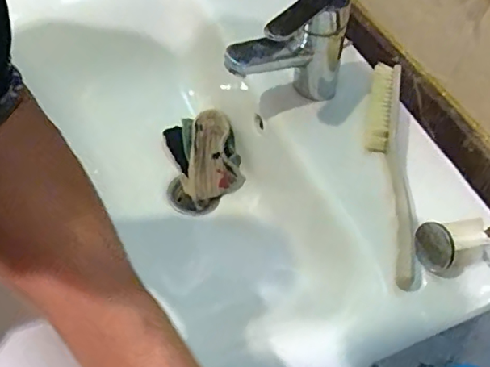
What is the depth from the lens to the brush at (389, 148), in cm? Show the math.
Edge pixels: (379, 63), (398, 288)
True span across the line of sight ≈ 20.2 cm
Span in pixels = √((398 - 379)² + (288 - 63)²) = 226 px
Focal length ≈ 530 px
Depth = focal length × true span / span in pixels = 530 × 20.2 / 226 = 47.4 cm
